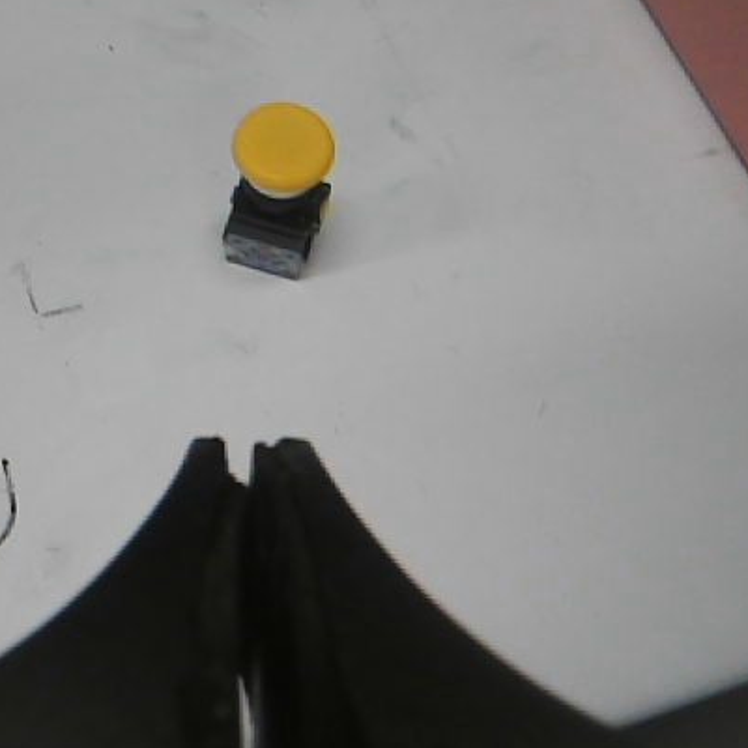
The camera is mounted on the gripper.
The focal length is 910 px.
The true width of the yellow cap at (283, 146) is 36 mm.
The yellow cap at (283, 146) appears at a camera distance of 335 mm.
